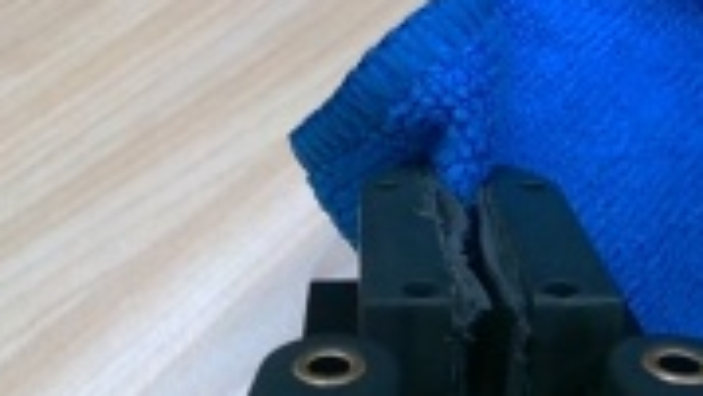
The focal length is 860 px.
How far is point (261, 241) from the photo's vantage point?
225 mm

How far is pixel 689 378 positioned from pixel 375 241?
1.42 inches

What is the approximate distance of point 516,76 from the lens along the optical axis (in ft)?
0.461

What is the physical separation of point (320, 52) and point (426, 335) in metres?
0.198

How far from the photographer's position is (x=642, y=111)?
143 millimetres

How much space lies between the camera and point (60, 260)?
22.7 centimetres

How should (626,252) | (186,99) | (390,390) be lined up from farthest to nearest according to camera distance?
1. (186,99)
2. (626,252)
3. (390,390)

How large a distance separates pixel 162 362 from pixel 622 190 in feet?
0.384

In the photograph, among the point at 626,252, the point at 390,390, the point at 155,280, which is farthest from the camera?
the point at 155,280

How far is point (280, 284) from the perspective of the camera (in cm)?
21.5

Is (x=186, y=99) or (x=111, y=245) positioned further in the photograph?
(x=186, y=99)

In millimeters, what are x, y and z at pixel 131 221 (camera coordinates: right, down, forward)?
(-59, 7, 233)

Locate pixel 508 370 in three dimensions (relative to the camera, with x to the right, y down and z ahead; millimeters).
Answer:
(16, 18, 85)

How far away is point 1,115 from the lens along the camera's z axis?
26.5cm

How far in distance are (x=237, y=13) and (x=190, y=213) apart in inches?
3.28

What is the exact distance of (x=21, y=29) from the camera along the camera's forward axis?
29.1cm

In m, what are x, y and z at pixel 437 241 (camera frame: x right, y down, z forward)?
(0.010, 0.005, 0.093)

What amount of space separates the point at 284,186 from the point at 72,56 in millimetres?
93

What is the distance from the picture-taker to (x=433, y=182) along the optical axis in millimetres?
108

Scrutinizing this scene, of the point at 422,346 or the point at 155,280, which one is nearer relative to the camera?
the point at 422,346

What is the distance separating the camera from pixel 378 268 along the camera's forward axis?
3.44 inches
